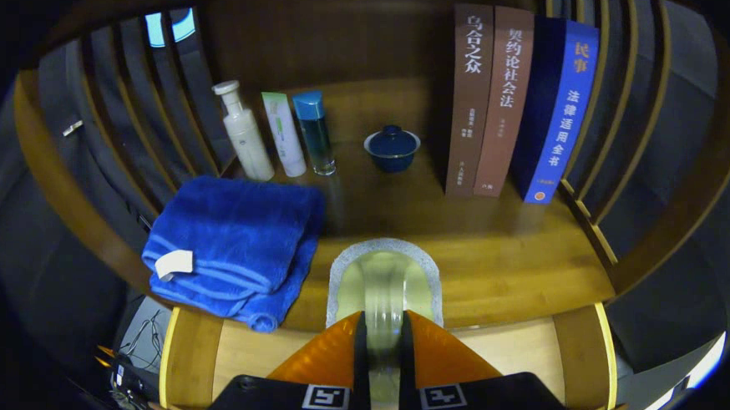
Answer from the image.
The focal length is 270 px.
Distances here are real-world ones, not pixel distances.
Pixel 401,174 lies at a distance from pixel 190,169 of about 31.2 centimeters.
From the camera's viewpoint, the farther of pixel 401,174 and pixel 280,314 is pixel 401,174.
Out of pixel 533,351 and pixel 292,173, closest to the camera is pixel 533,351.
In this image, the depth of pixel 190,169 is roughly 33.5 centimeters.
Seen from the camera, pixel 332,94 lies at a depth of 40.2 centimeters.
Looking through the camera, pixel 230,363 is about 29.6 centimeters away.
